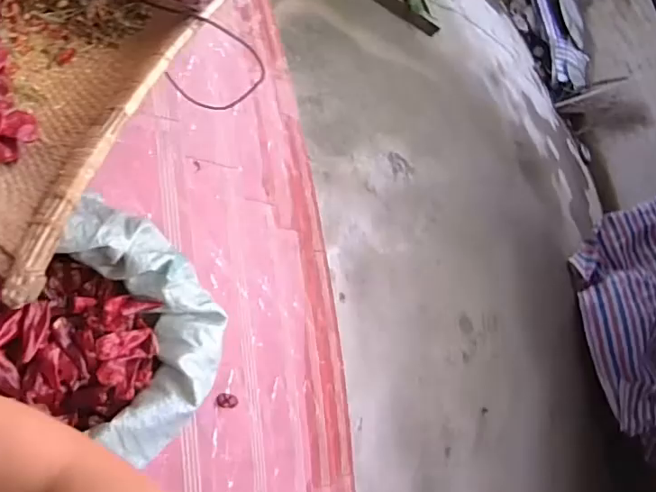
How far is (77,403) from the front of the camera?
26.76 inches

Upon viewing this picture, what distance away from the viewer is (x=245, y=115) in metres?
1.94

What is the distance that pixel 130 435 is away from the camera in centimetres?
66.6

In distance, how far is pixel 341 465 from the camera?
2.14 m

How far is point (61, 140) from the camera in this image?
0.55 metres

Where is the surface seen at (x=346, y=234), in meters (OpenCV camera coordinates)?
(0.103, -0.059, 3.018)

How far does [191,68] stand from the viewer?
161.0 centimetres

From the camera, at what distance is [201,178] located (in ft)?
4.95

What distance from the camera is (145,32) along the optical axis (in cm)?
71.3

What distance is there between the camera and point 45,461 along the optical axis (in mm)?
250
